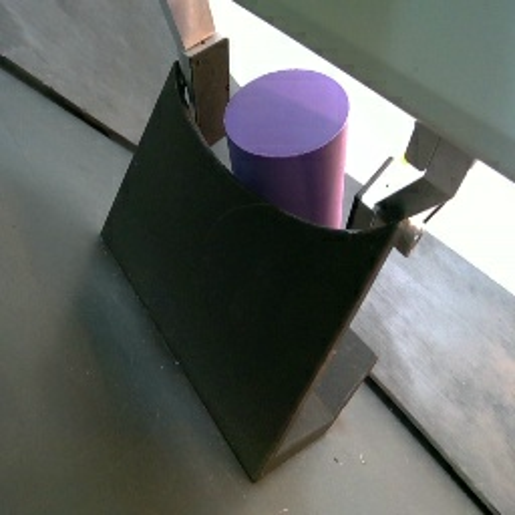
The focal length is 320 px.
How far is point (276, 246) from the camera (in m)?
0.108
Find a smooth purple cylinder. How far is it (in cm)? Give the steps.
Location: (286, 131)
Endpoints: (228, 143), (344, 151)
Span in the image = sqrt((344 - 228)^2 + (151 - 143)^2) = 116 px
Actual span: about 4.4 cm
Distance from the camera = focal length * actual span / span in the image = 320 * 4.4 / 116 = 12.1 cm
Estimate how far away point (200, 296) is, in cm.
12.3
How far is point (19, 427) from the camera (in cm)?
6.5
